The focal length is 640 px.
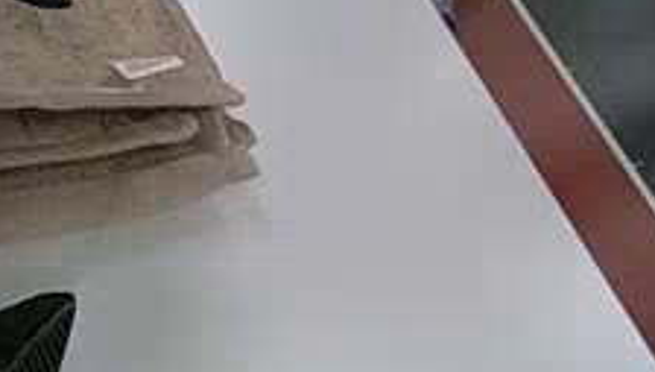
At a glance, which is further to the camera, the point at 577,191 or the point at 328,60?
the point at 577,191

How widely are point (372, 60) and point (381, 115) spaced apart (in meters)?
0.044

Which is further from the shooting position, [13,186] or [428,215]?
[428,215]

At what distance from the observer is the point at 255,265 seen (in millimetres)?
254

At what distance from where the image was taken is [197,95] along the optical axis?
0.254 metres

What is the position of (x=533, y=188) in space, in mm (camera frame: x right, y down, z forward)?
(133, 2, 414)

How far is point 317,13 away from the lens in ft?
1.229

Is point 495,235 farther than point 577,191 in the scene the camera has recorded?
No

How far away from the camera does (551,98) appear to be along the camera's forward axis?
266.3 cm

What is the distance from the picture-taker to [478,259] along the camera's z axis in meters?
0.340

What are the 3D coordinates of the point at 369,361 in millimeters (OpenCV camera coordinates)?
(17, 71, 262)

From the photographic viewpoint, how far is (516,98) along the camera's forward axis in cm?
244.5

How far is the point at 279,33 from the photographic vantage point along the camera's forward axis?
342 millimetres

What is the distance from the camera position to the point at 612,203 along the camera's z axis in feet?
8.170

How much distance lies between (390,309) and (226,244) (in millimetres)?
81

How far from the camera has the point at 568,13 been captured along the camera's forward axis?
3.429 metres

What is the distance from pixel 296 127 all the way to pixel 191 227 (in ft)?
0.289

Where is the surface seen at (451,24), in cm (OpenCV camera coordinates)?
(43.2, -56.2, 219.3)

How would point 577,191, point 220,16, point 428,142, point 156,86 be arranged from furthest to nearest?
1. point 577,191
2. point 428,142
3. point 220,16
4. point 156,86

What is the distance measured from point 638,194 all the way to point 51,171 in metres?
2.855

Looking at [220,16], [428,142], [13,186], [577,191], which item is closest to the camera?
[13,186]

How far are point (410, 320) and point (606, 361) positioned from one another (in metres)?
0.143

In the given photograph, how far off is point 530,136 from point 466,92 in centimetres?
202.9
